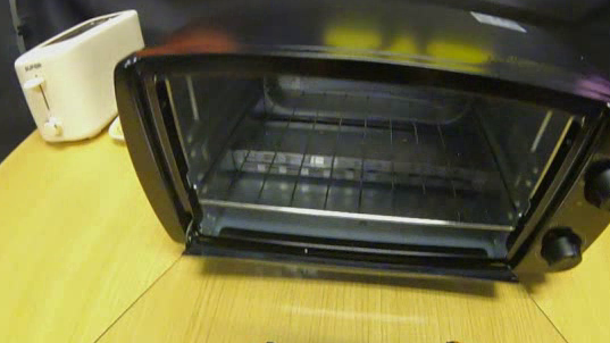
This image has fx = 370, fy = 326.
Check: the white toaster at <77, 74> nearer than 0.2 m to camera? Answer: Nope
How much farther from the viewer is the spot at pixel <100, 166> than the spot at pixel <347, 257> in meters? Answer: 0.151 m
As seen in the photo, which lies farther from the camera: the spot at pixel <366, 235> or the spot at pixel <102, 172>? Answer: The spot at pixel <102, 172>
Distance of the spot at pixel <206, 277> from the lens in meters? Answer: 0.278 m
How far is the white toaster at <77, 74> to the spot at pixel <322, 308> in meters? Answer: 0.429 m
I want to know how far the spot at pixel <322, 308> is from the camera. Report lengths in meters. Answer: 0.252 m
